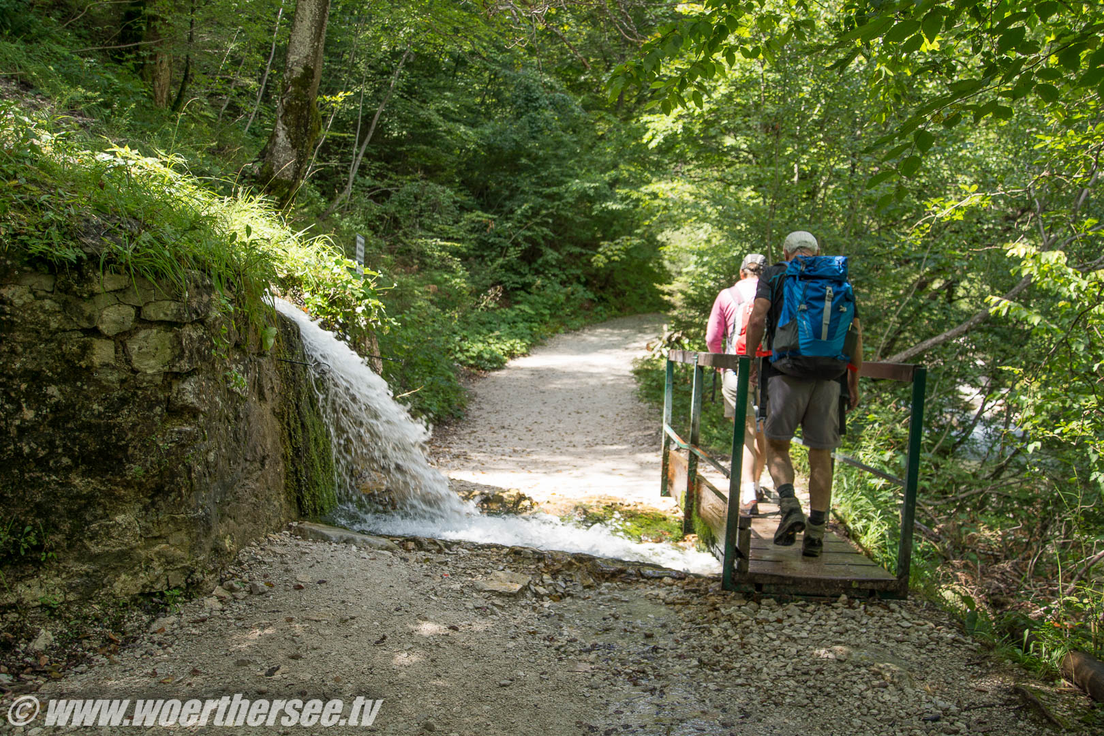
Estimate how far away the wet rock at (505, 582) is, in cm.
404.7
